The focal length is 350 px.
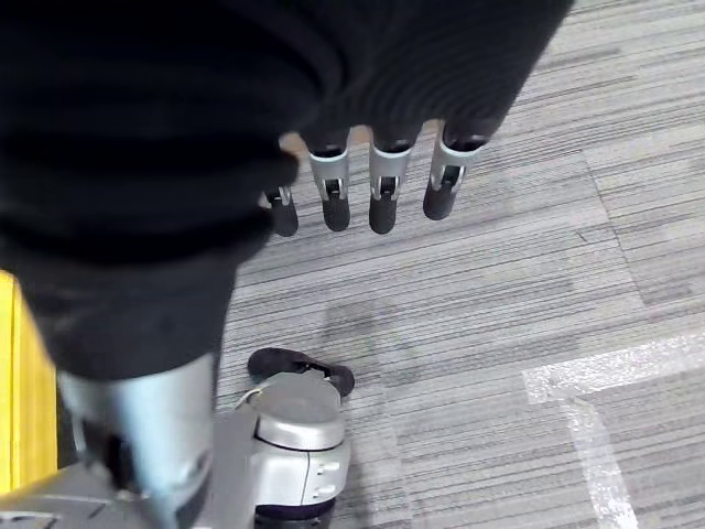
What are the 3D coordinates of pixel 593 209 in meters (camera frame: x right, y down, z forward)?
(0.417, -0.119, 0.567)

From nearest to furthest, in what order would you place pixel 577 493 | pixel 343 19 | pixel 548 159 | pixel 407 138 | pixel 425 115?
1. pixel 343 19
2. pixel 425 115
3. pixel 407 138
4. pixel 577 493
5. pixel 548 159

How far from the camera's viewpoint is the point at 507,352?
0.541 m

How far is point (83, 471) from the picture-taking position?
0.150 m

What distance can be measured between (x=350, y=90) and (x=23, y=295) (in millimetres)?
69

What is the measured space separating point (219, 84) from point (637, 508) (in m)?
0.684

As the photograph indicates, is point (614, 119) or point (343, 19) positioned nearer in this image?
point (343, 19)

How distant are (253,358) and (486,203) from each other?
1.533 feet

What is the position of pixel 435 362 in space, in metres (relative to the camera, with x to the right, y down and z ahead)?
(0.157, 0.124, 0.549)

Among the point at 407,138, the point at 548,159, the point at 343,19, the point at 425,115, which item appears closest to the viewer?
the point at 343,19

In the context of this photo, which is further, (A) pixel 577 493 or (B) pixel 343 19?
(A) pixel 577 493

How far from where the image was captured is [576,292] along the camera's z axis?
0.542m

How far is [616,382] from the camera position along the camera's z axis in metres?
0.507

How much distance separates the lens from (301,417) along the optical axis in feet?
0.891

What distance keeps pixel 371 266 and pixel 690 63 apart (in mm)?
681

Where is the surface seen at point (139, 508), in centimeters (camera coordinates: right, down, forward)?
(-6.5, 7.4, 11.5)

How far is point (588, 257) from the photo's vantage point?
0.551 metres

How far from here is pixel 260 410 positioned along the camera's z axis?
0.886ft

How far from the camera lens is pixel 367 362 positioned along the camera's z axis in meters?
0.554

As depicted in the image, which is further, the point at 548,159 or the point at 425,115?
the point at 548,159

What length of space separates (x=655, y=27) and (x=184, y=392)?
96.9cm

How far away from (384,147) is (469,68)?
0.076 meters

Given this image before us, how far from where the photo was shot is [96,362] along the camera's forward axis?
2.44 inches
